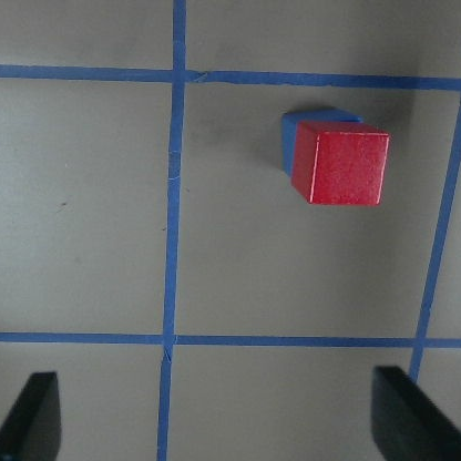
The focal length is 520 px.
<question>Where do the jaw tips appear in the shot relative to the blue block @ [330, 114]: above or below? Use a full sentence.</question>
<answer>In the shot, the jaw tips are below the blue block @ [330, 114].</answer>
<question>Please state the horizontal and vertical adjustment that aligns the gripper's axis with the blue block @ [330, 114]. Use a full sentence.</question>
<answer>The sideways and vertical offset from the gripper's axis to the blue block @ [330, 114] is 10.8 centimetres to the right and 9.3 centimetres up.</answer>
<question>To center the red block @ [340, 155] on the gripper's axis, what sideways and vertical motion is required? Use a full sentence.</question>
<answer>The sideways and vertical offset from the gripper's axis to the red block @ [340, 155] is 9.8 centimetres to the right and 6.3 centimetres up.</answer>
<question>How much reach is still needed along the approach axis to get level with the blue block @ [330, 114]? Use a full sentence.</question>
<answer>Measured along the approach axis, the fingertips are short of the blue block @ [330, 114] by 24.9 centimetres.</answer>
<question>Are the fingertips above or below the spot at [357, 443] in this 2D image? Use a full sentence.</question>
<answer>The fingertips appear above the spot at [357, 443] in the 2D image.</answer>
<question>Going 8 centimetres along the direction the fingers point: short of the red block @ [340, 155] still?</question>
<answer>Yes</answer>
